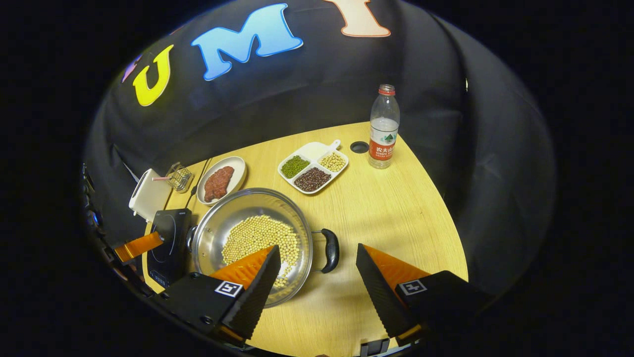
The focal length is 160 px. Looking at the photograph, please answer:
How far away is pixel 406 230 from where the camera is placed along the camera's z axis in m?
0.264

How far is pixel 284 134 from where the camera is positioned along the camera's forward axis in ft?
1.909

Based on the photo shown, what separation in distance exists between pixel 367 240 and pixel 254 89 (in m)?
0.588

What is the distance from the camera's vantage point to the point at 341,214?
0.323m

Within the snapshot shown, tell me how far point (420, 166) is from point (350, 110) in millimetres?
333

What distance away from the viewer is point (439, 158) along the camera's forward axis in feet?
2.041

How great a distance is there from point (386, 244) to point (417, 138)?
573 mm

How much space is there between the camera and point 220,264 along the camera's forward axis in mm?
273

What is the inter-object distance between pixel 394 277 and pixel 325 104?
0.567m

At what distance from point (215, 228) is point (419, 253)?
0.442 m

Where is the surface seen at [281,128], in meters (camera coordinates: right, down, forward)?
(-0.140, -0.230, 0.562)

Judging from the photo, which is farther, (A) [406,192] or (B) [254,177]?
(B) [254,177]

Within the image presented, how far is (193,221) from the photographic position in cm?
38.6

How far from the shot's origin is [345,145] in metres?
0.483

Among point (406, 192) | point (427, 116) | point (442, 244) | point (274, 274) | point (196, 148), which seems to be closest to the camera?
point (274, 274)

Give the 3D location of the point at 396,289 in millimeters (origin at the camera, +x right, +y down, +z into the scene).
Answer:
(44, 69, 63)

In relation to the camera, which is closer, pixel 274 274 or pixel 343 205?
pixel 274 274

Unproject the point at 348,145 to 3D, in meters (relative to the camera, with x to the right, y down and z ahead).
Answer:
(0.093, -0.130, 0.479)

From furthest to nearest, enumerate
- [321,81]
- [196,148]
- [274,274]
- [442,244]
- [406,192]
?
[196,148]
[321,81]
[406,192]
[442,244]
[274,274]

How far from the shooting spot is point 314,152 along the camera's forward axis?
1.497 ft

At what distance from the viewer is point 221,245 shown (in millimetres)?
305

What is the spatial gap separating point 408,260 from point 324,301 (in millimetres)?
172

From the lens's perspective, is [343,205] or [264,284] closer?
[264,284]
